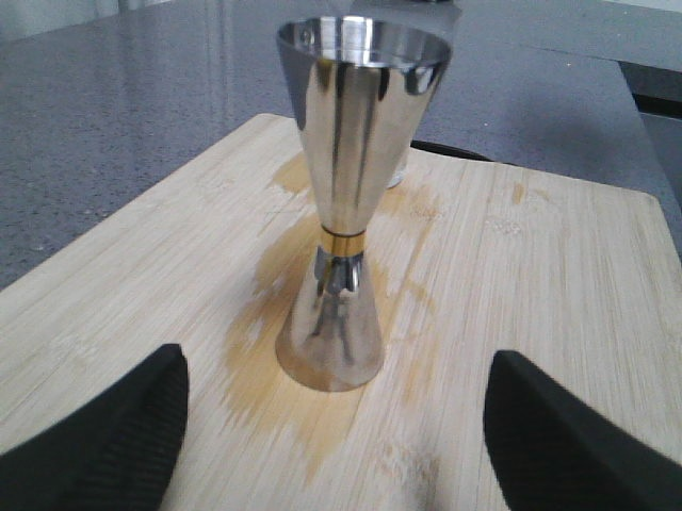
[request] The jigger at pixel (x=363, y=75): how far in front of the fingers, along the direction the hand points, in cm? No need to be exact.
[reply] 3
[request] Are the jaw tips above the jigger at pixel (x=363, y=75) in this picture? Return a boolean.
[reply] false
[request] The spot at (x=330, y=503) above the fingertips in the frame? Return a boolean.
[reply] false
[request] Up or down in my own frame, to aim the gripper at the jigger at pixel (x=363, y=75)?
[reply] up
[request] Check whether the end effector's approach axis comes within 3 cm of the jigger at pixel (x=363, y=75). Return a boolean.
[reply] false
